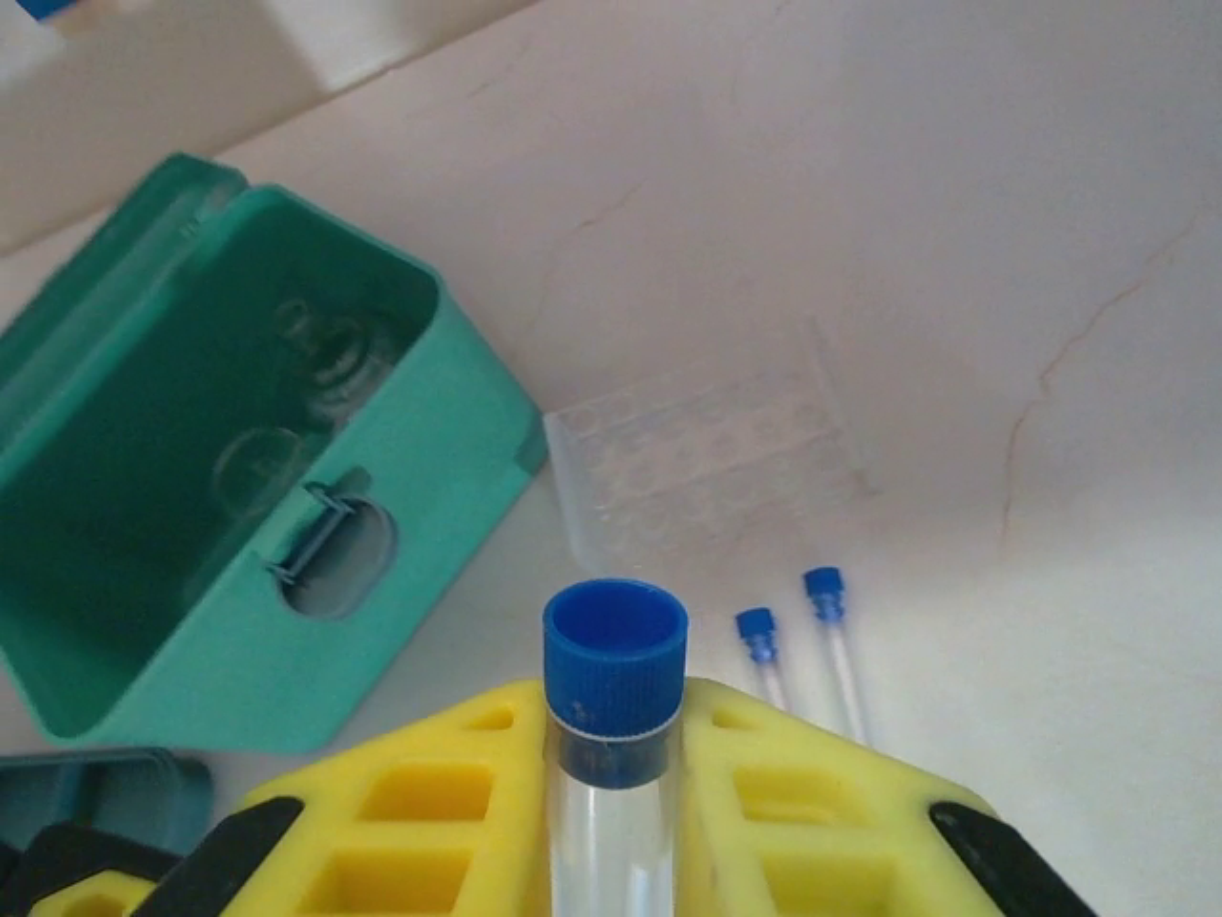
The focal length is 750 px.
Getting the blue cap at pixel (613, 631) to the teal case at pixel (264, 438) means moving it which way on screen, right or left?
1) left
2) right
-> 1
In the photo, compared with the blue cap at pixel (613, 631), is the teal case at pixel (264, 438) down or up?
1) up
2) down
-> 1
depth check: moving the blue cap at pixel (613, 631) to the teal case at pixel (264, 438), does it go closer to the camera or farther from it?
1) closer
2) farther
-> 2
